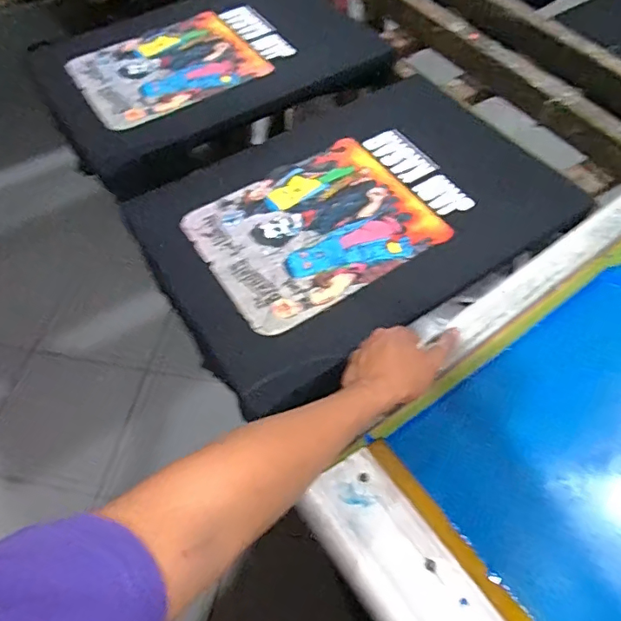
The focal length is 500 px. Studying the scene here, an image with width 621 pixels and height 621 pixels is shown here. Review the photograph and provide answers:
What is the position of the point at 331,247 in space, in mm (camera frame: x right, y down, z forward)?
(30, -90, 714)

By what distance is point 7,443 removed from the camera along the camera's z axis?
1.620 metres

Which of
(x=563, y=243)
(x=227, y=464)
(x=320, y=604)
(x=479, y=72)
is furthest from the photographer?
(x=320, y=604)

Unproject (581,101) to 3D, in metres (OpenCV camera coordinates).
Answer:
(0.447, -0.345, 0.837)

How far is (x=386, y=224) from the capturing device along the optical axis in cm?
73.3

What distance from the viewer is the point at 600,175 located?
0.803 m

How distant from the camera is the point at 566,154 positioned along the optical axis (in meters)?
0.839

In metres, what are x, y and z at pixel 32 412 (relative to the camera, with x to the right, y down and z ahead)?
(-0.934, 0.342, 1.688)

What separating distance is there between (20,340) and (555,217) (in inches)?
67.73

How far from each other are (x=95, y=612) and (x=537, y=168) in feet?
2.919

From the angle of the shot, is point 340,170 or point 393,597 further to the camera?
point 340,170

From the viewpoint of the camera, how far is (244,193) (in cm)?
77.2

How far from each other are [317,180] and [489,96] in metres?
0.391

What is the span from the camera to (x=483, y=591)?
45.3 centimetres

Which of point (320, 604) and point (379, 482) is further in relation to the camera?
point (320, 604)

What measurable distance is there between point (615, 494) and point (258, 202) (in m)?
0.596

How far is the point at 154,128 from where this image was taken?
35.46 inches

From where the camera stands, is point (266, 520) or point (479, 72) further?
point (479, 72)

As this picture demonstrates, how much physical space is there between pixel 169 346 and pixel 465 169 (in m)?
1.336

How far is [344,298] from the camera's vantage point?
66.3cm

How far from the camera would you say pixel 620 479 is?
57.5 cm

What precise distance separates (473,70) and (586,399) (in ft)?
2.101

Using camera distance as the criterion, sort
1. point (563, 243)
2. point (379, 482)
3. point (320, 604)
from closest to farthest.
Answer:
1. point (379, 482)
2. point (563, 243)
3. point (320, 604)
